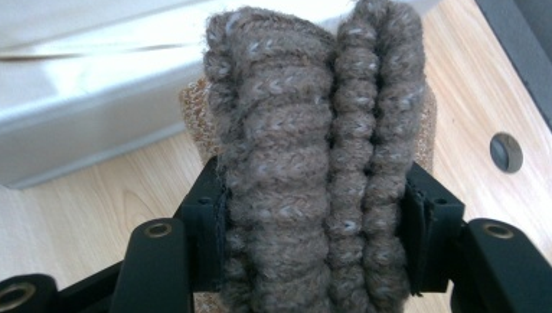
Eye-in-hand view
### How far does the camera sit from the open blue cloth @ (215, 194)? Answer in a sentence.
The camera can't see the open blue cloth from here.

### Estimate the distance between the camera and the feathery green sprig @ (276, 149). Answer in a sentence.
I can't spot any feathery green sprig.

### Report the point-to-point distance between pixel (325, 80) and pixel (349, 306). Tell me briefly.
approx 56 millimeters

